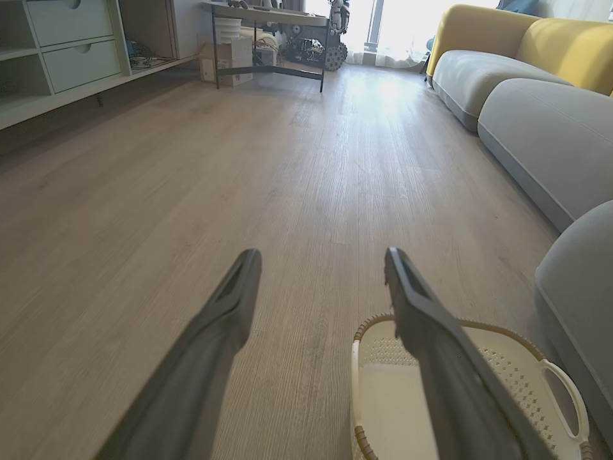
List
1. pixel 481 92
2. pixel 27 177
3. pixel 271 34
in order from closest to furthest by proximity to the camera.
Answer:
pixel 27 177 < pixel 481 92 < pixel 271 34

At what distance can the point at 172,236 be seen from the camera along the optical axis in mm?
863

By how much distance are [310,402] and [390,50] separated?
151.95 inches

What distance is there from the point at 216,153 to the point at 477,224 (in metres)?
1.034

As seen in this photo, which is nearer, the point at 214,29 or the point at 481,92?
the point at 481,92

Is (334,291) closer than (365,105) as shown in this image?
Yes

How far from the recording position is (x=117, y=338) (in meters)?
0.618

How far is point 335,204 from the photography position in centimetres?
103.9

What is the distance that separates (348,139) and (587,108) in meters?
0.958

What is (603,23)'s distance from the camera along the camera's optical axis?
151.5 centimetres

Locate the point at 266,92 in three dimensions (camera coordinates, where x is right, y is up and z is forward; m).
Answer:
(-0.276, 0.951, 2.145)

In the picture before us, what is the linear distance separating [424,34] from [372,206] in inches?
129.60

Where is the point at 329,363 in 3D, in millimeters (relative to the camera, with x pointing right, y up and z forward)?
(44, -251, 590)

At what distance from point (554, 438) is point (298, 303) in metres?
0.486

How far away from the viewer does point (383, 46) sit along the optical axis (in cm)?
344.2

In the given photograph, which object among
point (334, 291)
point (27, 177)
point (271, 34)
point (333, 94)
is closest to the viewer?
point (334, 291)

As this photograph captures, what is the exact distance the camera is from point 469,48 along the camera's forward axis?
241.5 centimetres

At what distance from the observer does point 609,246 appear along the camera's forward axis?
46.4 centimetres

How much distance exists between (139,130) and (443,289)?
142.9 cm

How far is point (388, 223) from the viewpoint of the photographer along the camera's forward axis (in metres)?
0.976

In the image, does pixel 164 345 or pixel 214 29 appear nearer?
pixel 164 345

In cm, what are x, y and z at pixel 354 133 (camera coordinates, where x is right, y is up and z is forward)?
(24.8, 51.0, 161.2)

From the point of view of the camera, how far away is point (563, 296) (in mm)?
540
